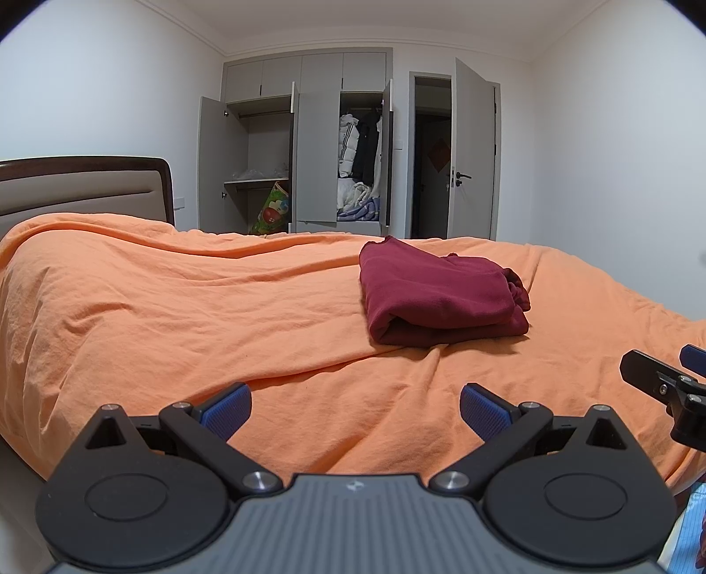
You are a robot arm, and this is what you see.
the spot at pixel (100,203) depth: 1.3 m.
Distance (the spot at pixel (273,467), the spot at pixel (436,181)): 3.5 m.
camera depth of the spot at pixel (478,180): 2.5 m.
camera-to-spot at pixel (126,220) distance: 0.7 m.
